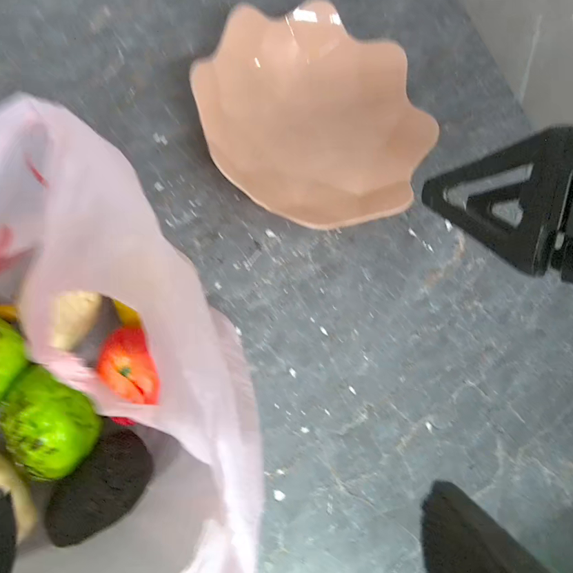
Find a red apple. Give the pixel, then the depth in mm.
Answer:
column 128, row 365, 349 mm
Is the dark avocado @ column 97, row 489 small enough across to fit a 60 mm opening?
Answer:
yes
